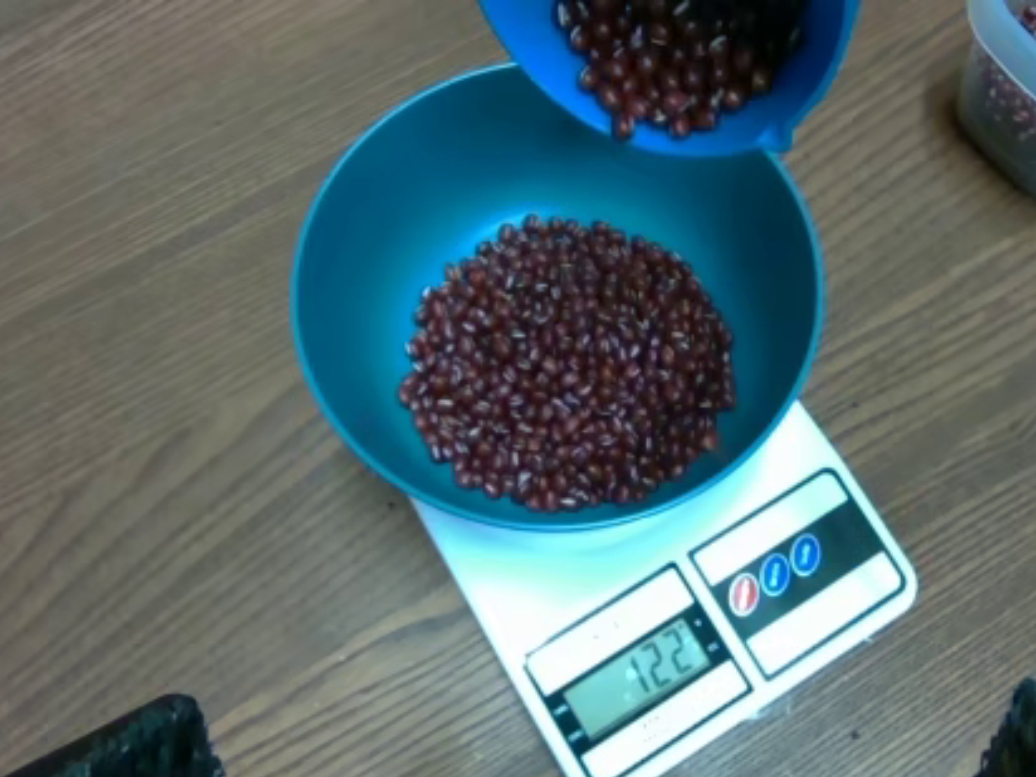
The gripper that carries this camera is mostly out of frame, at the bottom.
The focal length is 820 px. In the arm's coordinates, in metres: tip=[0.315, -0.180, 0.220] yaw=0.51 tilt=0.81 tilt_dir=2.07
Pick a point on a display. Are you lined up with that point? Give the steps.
Display: at (665, 662)
Going straight down, the gripper lands at: (602, 751)
Error right in the image: about 0.023 m
Error up in the image: about 0.032 m
Image right, in the arm's axes = (cos(yaw), sin(yaw)) = (cos(0.51), sin(0.51)) = (0.873, 0.488)
Image up, in the arm's axes = (-sin(yaw), cos(yaw)) = (-0.488, 0.873)
Move = error right * image right + error up * image up = 0.023 * (0.873, 0.488) + 0.032 * (-0.488, 0.873) = (0.004, 0.039) m
Goal = tip + move = (0.315, -0.180) + (0.004, 0.039) = (0.319, -0.141) m
Length of the move = sqrt(0.004^2 + 0.039^2) = 0.039 m
Lined up (within 0.02 m)? 0.039 >= 0.02, so no
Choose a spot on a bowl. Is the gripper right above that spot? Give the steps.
Bowl: at (473, 159)
Going straight down, the gripper lands at: (602, 751)
Error right in the image: about -0.053 m
Error up in the image: about 0.209 m
Image right, in the arm's axes = (cos(yaw), sin(yaw)) = (cos(0.51), sin(0.51)) = (0.873, 0.488)
Image up, in the arm's axes = (-sin(yaw), cos(yaw)) = (-0.488, 0.873)
Move = error right * image right + error up * image up = -0.053 * (0.873, 0.488) + 0.209 * (-0.488, 0.873) = (-0.148, 0.157) m
Goal = tip + move = (0.315, -0.180) + (-0.148, 0.157) = (0.167, -0.023) m
Length of the move = sqrt((-0.148)^2 + 0.157^2) = 0.216 m
Lined up (within 0.02 m)? 0.216 >= 0.02, so no
